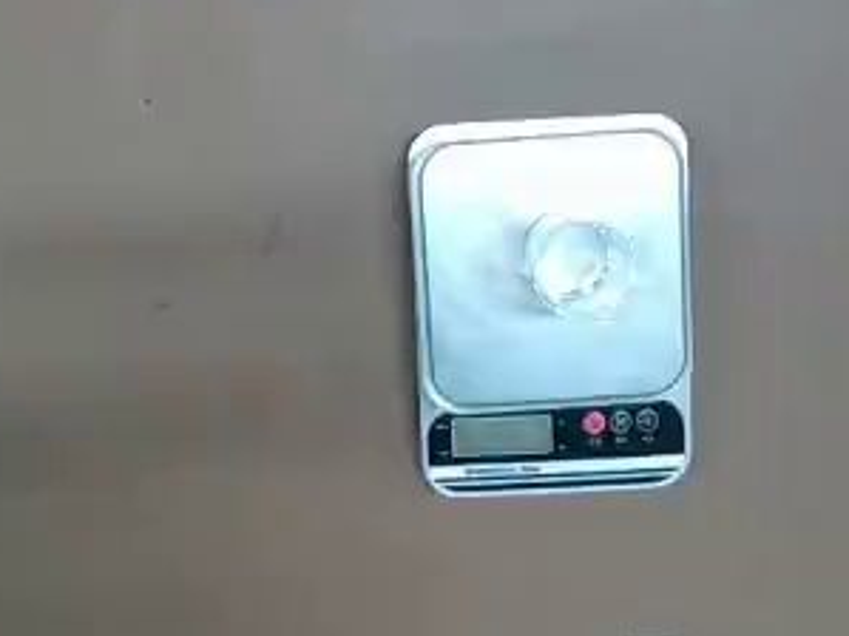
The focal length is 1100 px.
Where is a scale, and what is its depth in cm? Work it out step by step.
Location: (546, 222)
Edges: (546, 121), (561, 492)
Span in pixels = √((561 - 546)² + (492 - 121)²) = 371 px
Real span ≈ 20.1 cm
Distance = focal length · real span / span in pixels = 1100 · 20.1 / 371 = 59.6 cm
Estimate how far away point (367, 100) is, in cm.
59.0
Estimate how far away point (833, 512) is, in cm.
61.6
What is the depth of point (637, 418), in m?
0.590
